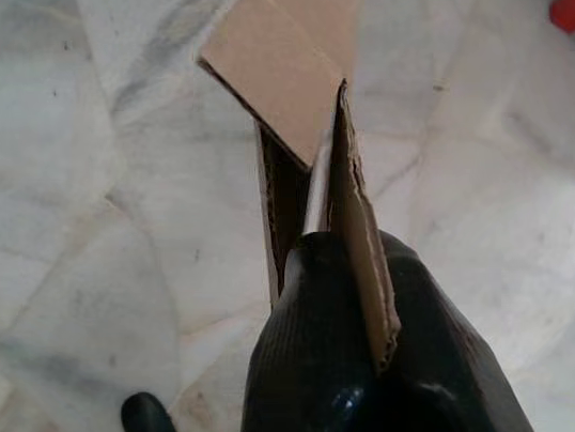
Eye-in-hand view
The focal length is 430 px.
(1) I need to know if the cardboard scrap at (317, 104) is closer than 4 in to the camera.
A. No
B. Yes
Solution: B
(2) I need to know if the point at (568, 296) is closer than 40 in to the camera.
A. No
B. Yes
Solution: B
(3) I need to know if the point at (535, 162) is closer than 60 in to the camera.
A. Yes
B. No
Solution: A
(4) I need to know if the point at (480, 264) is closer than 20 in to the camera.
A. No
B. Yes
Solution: A
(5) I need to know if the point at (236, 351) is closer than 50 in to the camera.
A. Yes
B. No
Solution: A
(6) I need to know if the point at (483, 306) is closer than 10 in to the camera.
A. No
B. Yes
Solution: A
